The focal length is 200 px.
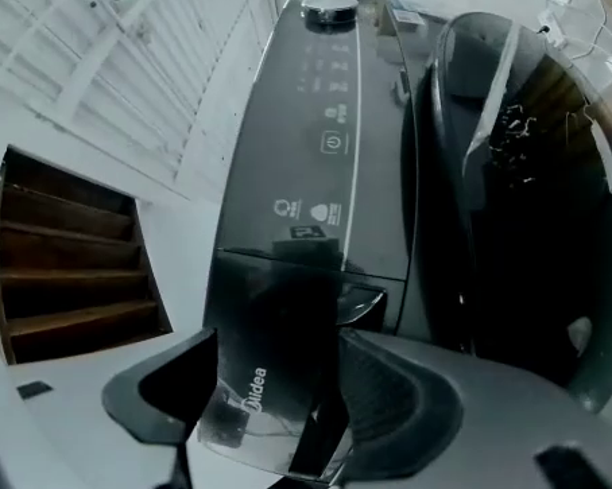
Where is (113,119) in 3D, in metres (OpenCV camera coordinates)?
(-1.677, -1.128, 1.141)

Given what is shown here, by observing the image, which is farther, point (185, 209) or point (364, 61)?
point (185, 209)

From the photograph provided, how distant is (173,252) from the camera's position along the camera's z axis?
1526 mm

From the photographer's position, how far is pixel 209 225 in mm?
1584

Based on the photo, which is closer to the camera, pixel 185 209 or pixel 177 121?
pixel 185 209

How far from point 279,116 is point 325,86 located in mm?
46

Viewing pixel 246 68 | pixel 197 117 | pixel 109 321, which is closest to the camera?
pixel 109 321

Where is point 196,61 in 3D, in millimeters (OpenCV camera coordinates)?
(-1417, -2542, 1931)

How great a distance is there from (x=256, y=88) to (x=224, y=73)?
4.01m

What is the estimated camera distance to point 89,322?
0.77 m

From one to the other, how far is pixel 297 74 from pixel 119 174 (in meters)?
1.88

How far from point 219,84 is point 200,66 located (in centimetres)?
58.5

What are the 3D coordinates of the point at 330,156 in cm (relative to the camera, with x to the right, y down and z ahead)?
(1.8, -5.9, 13.1)

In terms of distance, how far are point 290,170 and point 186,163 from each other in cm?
298.8

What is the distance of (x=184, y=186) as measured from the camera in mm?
2451

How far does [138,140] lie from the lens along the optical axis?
149.6cm

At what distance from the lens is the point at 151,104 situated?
1514 mm

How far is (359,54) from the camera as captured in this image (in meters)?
0.14

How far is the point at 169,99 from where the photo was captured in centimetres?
173.2

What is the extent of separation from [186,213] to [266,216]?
180.3 centimetres

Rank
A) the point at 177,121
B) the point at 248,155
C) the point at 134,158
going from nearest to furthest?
the point at 248,155 < the point at 134,158 < the point at 177,121

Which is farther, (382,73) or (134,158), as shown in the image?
(134,158)

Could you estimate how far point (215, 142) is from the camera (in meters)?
2.99
